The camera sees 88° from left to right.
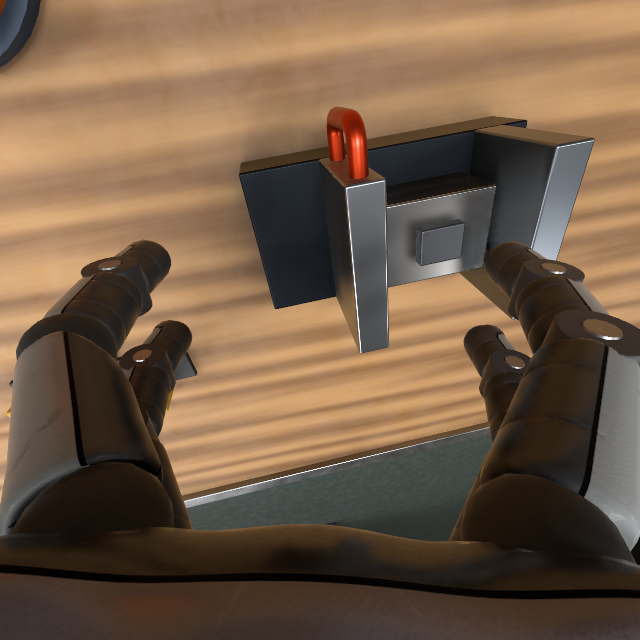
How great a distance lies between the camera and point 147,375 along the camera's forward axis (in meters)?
0.115

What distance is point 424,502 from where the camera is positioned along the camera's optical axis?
2.677 m

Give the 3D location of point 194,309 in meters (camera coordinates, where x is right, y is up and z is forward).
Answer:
(-0.142, 0.012, 0.370)

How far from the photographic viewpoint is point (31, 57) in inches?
9.20

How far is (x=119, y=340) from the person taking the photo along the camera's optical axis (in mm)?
86

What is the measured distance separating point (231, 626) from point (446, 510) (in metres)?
3.434

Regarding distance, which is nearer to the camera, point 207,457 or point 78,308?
point 78,308

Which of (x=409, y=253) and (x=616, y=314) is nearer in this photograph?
(x=409, y=253)

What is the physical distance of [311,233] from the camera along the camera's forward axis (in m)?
0.291

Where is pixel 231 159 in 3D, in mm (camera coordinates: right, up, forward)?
(-79, 143, 292)

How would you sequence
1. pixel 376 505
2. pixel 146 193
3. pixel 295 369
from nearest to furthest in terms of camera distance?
pixel 146 193, pixel 295 369, pixel 376 505

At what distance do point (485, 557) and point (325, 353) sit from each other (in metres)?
0.408

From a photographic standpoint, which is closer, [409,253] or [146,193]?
[409,253]

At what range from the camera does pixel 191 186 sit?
29.9 cm

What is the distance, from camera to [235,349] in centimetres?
41.2

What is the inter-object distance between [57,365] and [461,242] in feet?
0.847

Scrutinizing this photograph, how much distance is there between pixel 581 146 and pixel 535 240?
5.8 cm

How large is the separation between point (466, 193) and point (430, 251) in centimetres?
4.8

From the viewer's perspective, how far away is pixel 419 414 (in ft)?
1.827

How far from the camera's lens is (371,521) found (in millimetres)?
2710

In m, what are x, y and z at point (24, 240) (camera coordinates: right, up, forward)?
(-0.271, 0.073, 0.300)

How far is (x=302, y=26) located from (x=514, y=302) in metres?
0.272

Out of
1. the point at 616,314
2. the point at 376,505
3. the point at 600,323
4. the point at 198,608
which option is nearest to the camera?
the point at 198,608
